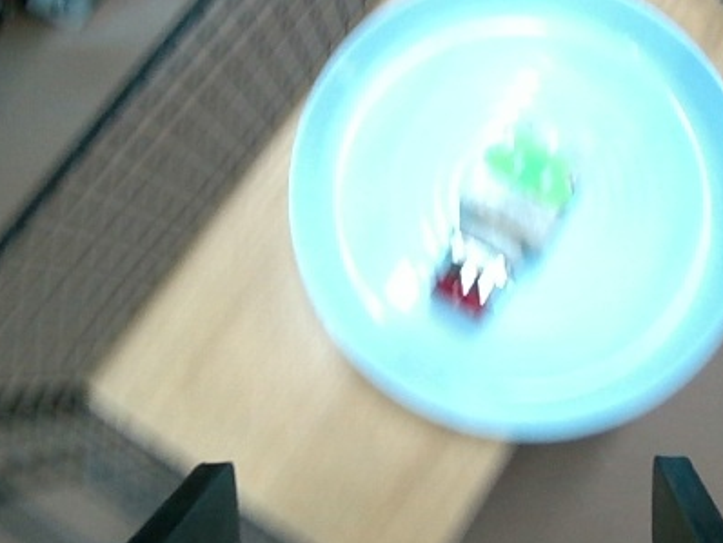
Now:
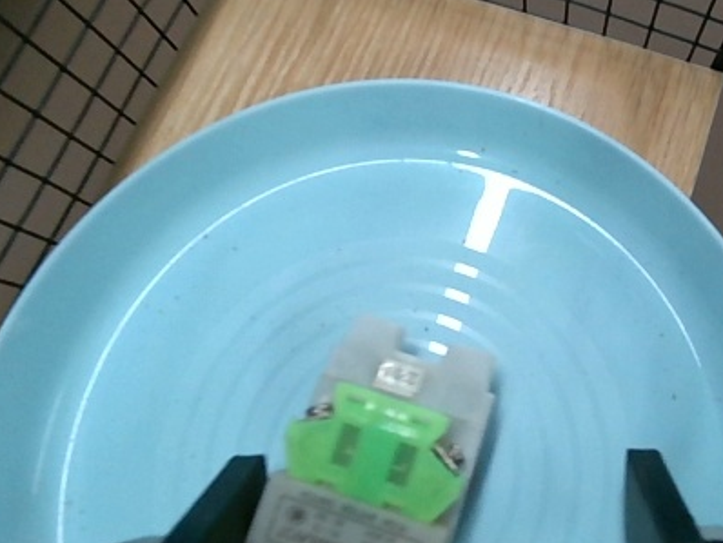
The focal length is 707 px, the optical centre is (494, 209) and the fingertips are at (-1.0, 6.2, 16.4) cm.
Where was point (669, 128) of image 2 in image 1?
out of view
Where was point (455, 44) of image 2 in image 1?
out of view
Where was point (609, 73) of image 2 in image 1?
[696, 12]
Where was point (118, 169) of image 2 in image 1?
out of view
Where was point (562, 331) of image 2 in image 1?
[634, 147]
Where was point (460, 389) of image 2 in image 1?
[577, 155]
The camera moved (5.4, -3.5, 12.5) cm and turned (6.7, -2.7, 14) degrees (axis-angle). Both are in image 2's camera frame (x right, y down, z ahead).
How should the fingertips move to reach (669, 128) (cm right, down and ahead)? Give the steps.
Same point in image 1: out of view, so can't triangulate
Depth by eye: about 19.5 cm
Right of the camera = (x - centre x) * depth / focal length = (669 - 494) * 19.5 / 707 = 4.8 cm
Down from the camera = (y - centre y) * depth / focal length = (128 - 209) * 19.5 / 707 = -2.2 cm
From the fingertips = (right, down, depth) - fingertips = (4.8, -2.2, 19.5) - (-1.0, 6.2, 16.4) = (5.8, -8.4, 3.1) cm
If I closed now, would that point be between the fingertips? no
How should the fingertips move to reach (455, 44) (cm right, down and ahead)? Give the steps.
Same point in image 1: out of view, so can't triangulate
Depth by eye: about 20.4 cm
Right of the camera = (x - centre x) * depth / focal length = (455 - 494) * 20.4 / 707 = -1.1 cm
Down from the camera = (y - centre y) * depth / focal length = (44 - 209) * 20.4 / 707 = -4.8 cm
From the fingertips = (right, down, depth) - fingertips = (-1.1, -4.8, 20.4) - (-1.0, 6.2, 16.4) = (-0.1, -11.0, 4.0) cm
If I closed now, would that point be between the fingertips? no
